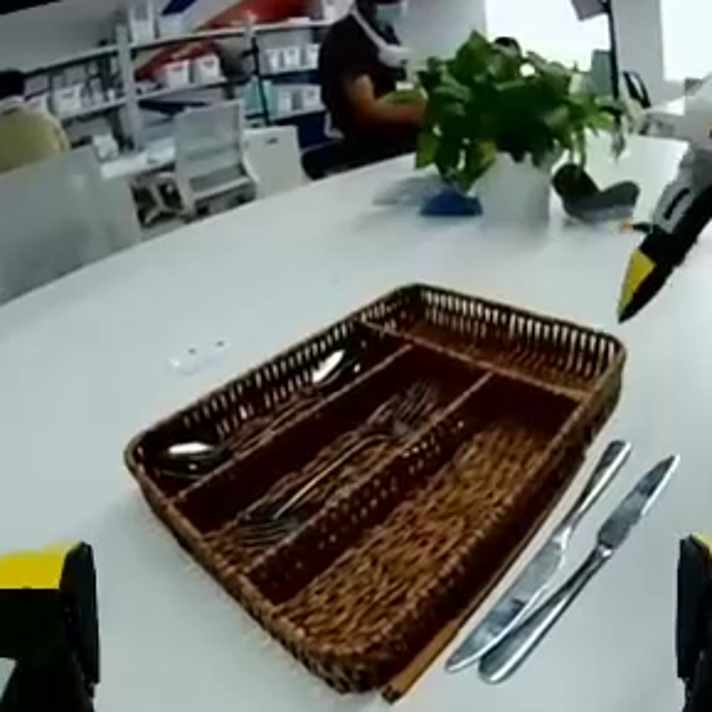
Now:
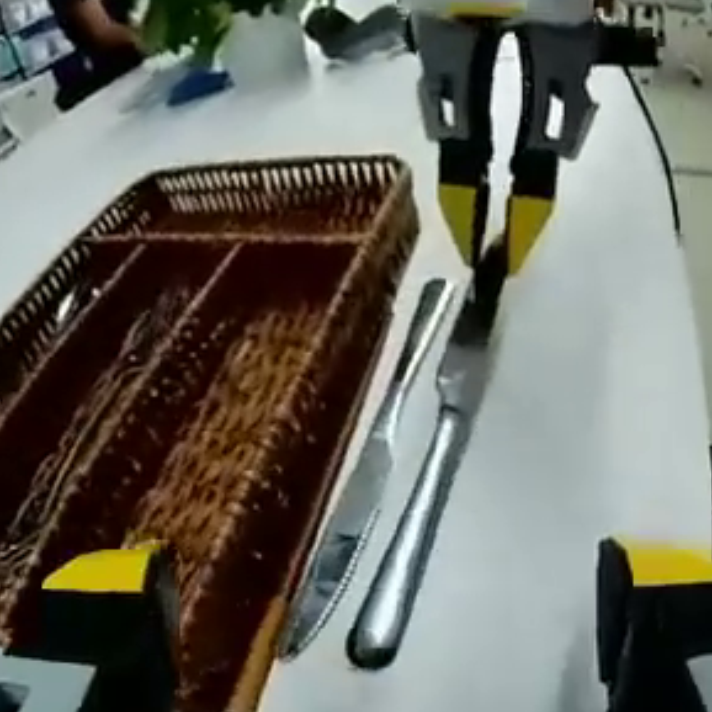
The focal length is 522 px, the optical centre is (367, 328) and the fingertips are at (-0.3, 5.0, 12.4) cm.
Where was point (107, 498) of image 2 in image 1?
[347, 519]
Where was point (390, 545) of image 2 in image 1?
[537, 611]
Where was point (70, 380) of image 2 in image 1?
[326, 427]
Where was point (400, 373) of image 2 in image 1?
[580, 501]
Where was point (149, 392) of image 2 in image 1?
[402, 458]
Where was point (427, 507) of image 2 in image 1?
[569, 594]
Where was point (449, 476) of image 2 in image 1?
[587, 579]
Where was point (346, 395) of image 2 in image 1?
[541, 505]
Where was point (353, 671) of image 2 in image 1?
[485, 682]
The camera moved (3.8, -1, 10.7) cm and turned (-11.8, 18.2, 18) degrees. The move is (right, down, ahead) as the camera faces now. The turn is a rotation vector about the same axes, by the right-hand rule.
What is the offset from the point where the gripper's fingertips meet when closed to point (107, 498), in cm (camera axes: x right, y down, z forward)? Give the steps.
Match in image 1: (347, 519)
Lens distortion: too large to triangulate
Depth by eye ≈ 21.7 cm
Right of the camera ≈ -12.4 cm
Down from the camera ≈ 8.1 cm
From the fingertips = (right, down, depth) − fingertips = (-12.4, 8.1, 21.7) − (-0.3, 5.0, 12.4) = (-12.1, 3.1, 9.3) cm
Between the fingers? no
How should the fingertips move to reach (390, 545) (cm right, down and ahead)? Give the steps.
Match in image 1: (537, 611)
Lens distortion: too large to triangulate
Depth by eye ≈ 20.3 cm
Right of the camera ≈ 0.9 cm
Down from the camera ≈ 9.0 cm
From the fingertips = (right, down, depth) − fingertips = (0.9, 9.0, 20.3) − (-0.3, 5.0, 12.4) = (1.2, 4.0, 7.9) cm
Between the fingers? no
